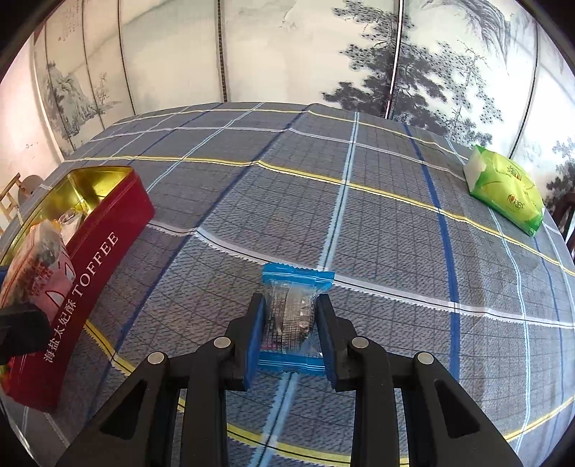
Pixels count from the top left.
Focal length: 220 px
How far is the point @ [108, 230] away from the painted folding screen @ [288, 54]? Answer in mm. About 596 millimeters.
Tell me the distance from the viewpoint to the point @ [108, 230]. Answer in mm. About 130 millimeters.
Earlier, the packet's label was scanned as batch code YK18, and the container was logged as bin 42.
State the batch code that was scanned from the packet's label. The batch code scanned from the packet's label was YK18.
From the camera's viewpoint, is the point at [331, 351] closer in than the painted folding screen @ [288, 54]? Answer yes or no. Yes.
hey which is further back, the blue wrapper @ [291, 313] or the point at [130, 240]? The point at [130, 240].
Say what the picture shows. A black gripper is positioned at a small blue-edged packet on a striped dark tabletop, with a dark red container holding items at the left, a green object at the far right and panels with painted trees behind.
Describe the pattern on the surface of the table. crossing blue, white and yellow stripes
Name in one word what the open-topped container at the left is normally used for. Storage
